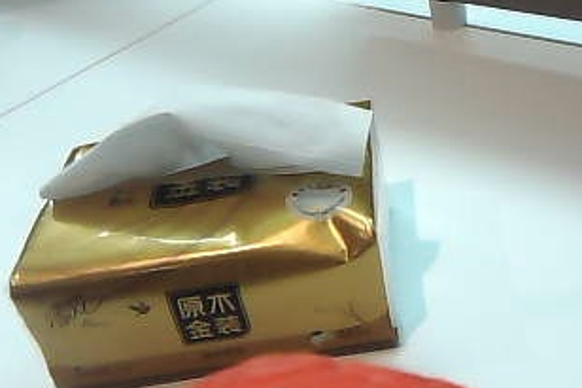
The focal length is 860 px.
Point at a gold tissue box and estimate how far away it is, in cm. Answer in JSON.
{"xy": [197, 271], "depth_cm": 30.9}
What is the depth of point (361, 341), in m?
0.333
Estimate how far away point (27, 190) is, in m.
0.474
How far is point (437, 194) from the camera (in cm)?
41.7
